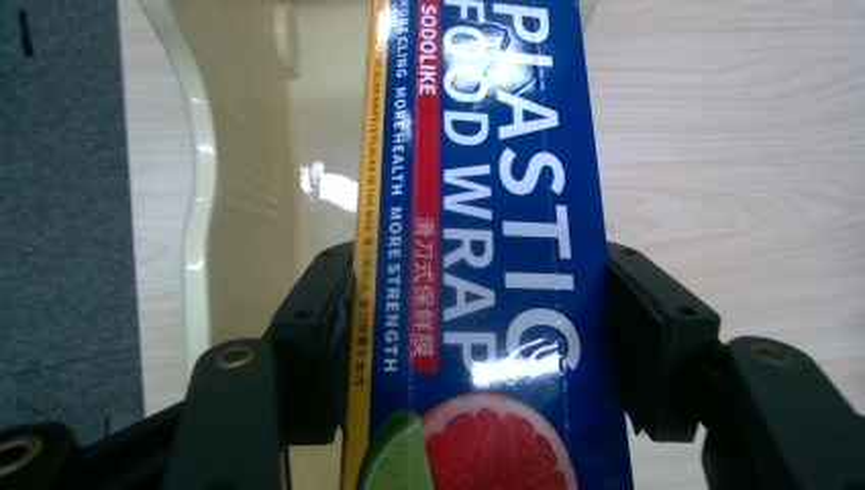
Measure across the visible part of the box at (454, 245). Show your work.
Physical size ~ 5.3 cm
Opposite edges: (355, 245), (604, 245)
Apparent size = 604 - 355 = 249 px
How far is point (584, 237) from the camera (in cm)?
9.5
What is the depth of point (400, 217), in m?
0.093
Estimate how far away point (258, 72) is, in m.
0.268
